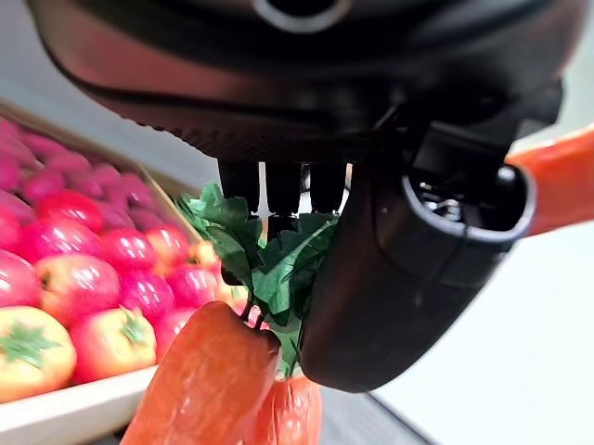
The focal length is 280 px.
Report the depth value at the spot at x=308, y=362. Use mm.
92 mm from the camera.
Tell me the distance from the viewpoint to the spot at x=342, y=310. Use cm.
About 7.3 cm from the camera.
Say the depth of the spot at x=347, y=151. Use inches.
That's 2.8 in.
